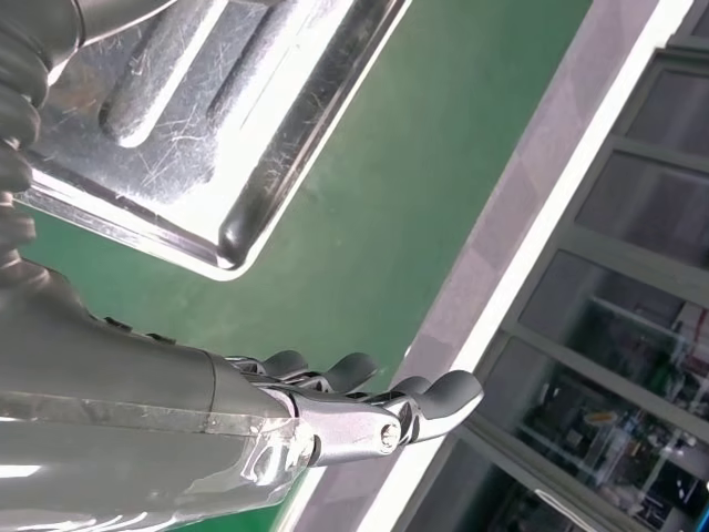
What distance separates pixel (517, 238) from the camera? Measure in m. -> Close to 2.515m.
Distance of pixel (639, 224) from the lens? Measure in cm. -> Pixel (639, 224) sits about 258.1cm away.
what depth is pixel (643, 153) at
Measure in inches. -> Looks like 100.2in.
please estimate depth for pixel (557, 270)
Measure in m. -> 2.704m or so.
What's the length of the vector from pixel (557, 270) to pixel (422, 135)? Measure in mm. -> Best guess: 2459mm.
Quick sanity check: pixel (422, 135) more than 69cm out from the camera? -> no
